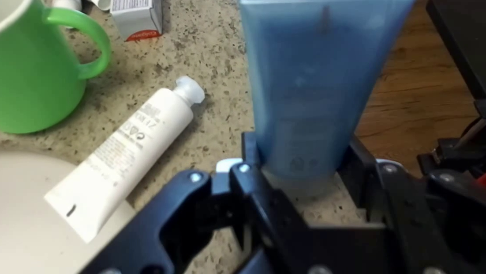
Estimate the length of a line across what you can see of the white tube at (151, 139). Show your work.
Physical size ≈ 11.2 cm
Endpoints: (65, 220), (203, 91)
Apparent size = √((203 - 65)² + (220 - 91)²) = 189 px
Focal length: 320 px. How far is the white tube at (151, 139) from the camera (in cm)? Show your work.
Distance from the camera = focal length · physical size / apparent size = 320 · 11.2 / 189 = 19.0 cm
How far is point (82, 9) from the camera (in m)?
0.311
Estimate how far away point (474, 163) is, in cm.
31.3
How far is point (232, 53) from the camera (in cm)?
26.7
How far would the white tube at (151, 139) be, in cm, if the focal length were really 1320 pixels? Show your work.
Distance from the camera = focal length · physical size / apparent size = 1320 · 11.2 / 189 = 78.2 cm
